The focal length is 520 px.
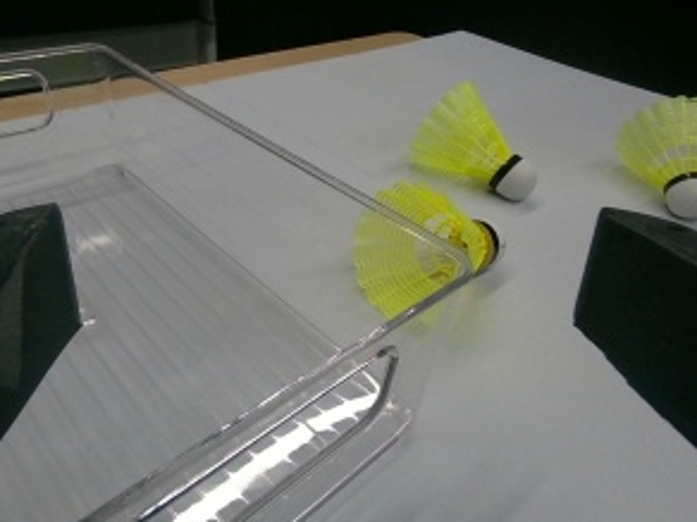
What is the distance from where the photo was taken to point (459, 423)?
206 mm

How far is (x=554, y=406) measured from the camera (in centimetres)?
22.1

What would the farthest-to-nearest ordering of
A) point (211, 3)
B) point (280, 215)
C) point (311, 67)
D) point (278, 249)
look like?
point (211, 3) > point (311, 67) > point (278, 249) > point (280, 215)

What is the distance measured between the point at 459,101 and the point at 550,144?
0.465 feet

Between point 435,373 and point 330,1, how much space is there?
1.601 meters

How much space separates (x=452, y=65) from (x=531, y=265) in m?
0.379

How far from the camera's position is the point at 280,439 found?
0.614 ft

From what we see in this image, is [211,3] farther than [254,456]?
Yes

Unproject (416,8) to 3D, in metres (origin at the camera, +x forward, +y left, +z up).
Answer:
(1.294, -0.165, 0.626)

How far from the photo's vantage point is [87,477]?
0.165 meters

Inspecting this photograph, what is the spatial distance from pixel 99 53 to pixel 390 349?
23.8 cm

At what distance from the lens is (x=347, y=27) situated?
155.3 cm

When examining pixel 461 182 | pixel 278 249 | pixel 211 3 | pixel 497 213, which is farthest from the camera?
pixel 211 3

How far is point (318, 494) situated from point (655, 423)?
14.3 cm

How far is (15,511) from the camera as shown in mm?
152

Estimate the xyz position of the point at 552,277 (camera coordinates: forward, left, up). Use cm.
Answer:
(29.4, -11.1, -0.9)

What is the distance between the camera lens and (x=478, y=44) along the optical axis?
0.700 metres

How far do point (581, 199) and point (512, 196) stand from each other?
0.058 metres

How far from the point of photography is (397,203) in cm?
24.9

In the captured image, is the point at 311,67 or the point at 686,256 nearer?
the point at 686,256

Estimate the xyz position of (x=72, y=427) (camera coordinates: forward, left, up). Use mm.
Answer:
(177, 99, -60)

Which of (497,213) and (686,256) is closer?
(686,256)

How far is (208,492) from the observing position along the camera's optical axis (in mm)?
167
